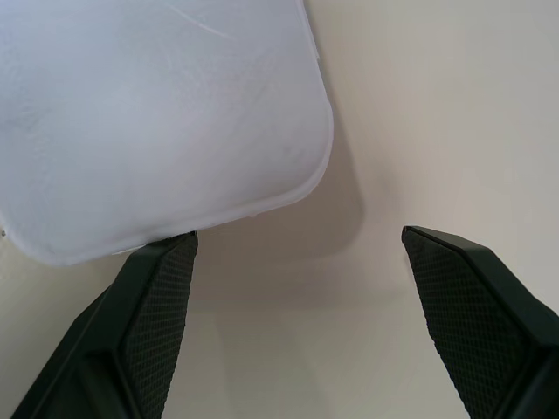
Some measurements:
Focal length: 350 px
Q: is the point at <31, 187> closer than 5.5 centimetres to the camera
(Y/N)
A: N.
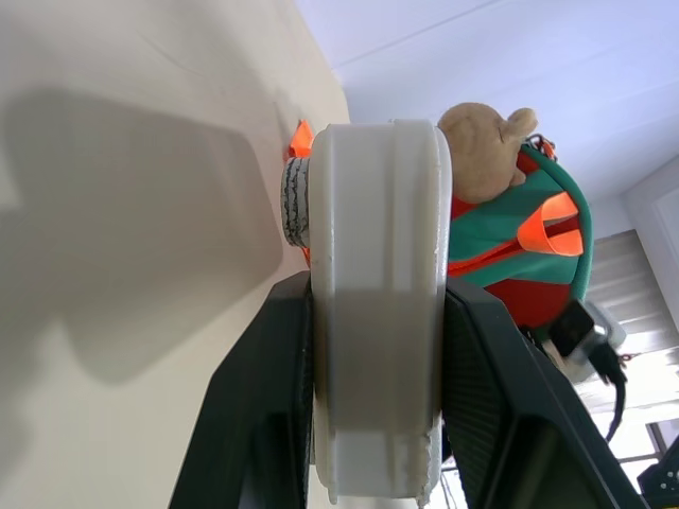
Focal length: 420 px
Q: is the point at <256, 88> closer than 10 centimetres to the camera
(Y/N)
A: N.
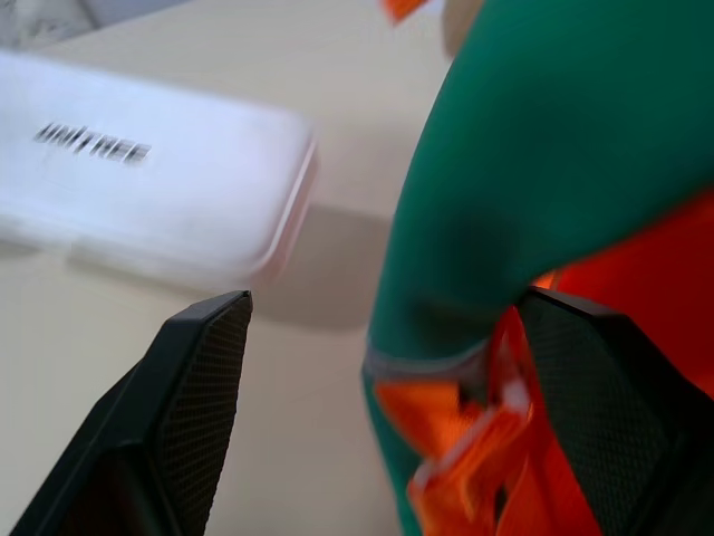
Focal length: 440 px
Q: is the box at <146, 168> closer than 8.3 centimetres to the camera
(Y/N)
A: N.
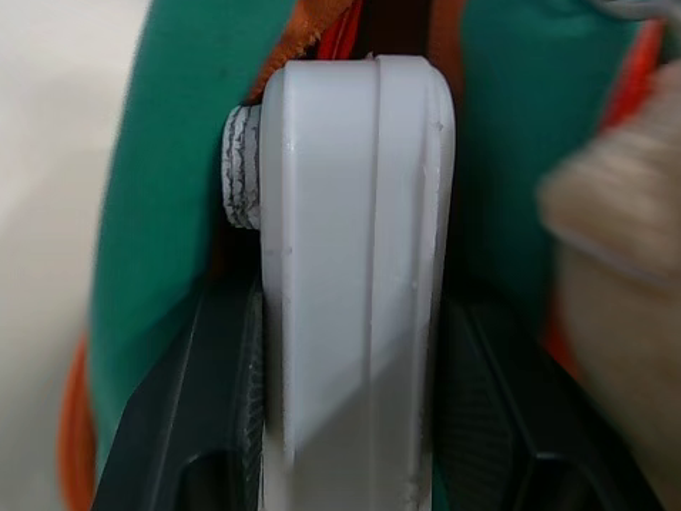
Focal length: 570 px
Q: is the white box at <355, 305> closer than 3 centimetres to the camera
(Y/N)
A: N.
